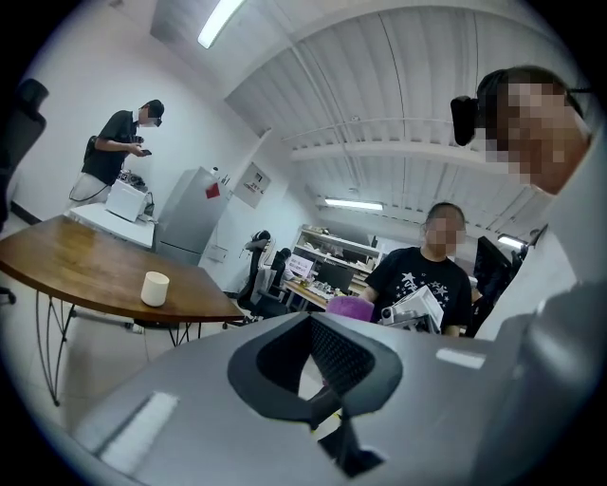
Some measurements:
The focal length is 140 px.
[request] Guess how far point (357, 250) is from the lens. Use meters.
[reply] Roughly 3.21 meters from the viewpoint.
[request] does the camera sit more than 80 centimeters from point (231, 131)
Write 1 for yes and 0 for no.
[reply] 1
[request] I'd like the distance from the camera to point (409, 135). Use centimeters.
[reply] 133 centimeters, roughly.
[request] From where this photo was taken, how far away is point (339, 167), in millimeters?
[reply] It's roughly 2603 millimeters from the lens.
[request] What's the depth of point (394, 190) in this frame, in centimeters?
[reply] I'd estimate 250 centimeters.
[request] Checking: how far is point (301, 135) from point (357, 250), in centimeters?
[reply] Straight line: 263 centimeters.
